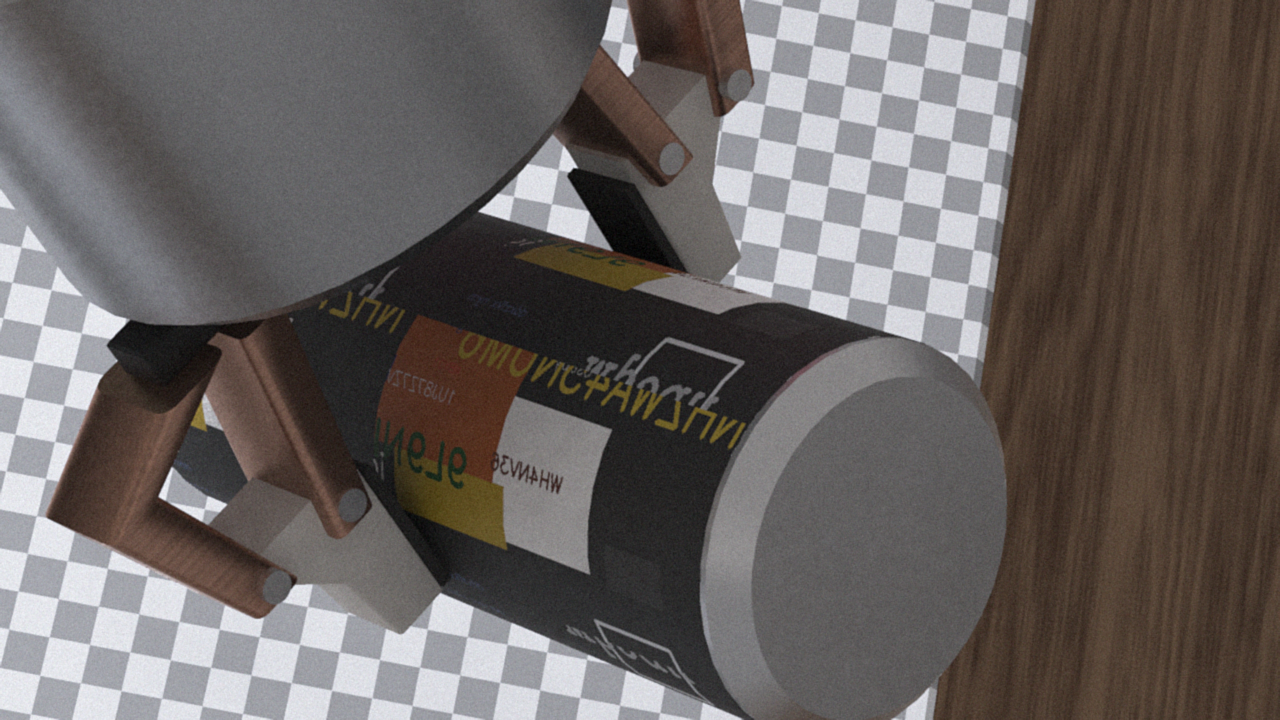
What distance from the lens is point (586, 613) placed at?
0.50m

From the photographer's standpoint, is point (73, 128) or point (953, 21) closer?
point (73, 128)

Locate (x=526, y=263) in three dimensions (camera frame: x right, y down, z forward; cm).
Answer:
(-1.5, -1.3, 52.2)

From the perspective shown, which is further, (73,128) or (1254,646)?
(1254,646)

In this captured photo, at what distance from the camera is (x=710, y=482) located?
0.47 metres

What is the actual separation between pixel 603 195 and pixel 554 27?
66 millimetres

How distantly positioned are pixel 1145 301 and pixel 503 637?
851mm

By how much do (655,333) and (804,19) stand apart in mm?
410

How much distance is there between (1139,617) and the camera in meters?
1.59

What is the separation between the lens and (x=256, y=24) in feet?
1.46

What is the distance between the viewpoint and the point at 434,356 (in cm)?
51.6

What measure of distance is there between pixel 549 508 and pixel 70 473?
0.201 feet

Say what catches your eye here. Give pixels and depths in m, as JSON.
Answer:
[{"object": "can", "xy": [666, 468], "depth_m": 0.479}]

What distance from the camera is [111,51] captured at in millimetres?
443

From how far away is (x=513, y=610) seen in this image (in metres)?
0.52

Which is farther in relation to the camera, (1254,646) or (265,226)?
(1254,646)

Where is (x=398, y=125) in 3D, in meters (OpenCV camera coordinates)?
(-0.029, -0.028, 0.457)

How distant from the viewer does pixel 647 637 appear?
48.7 centimetres
